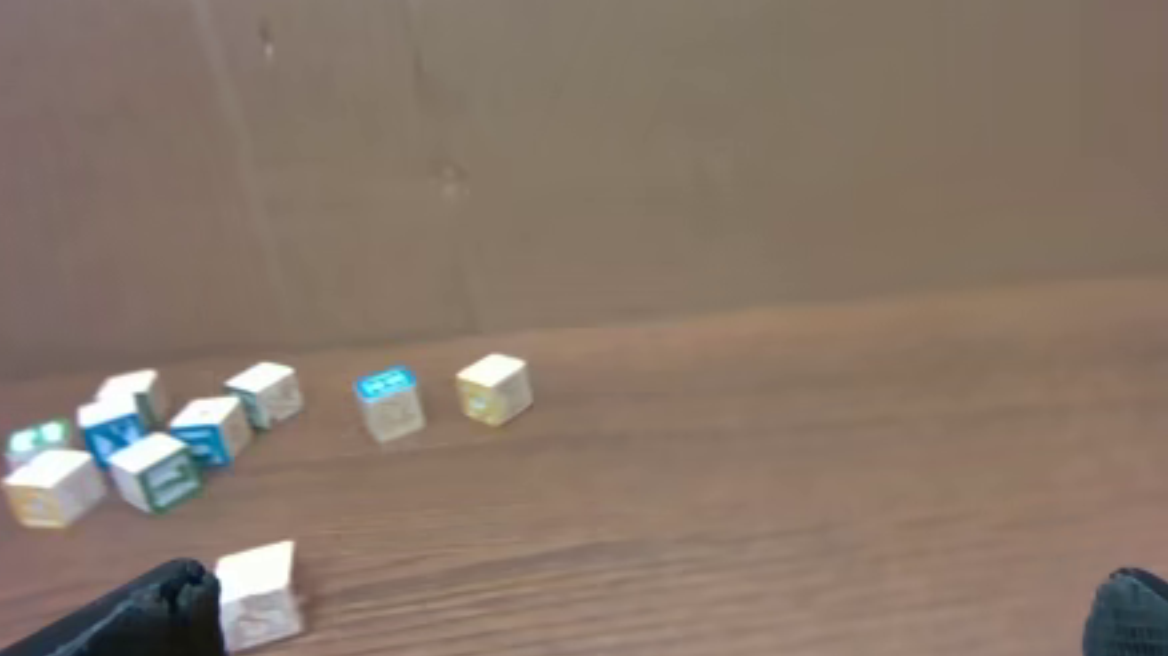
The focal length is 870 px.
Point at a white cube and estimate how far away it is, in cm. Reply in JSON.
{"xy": [390, 398], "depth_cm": 51.2}
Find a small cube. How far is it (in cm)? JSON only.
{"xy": [260, 590], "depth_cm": 35.9}
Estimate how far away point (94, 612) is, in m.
0.076
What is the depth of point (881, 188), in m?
0.611
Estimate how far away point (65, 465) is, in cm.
47.2
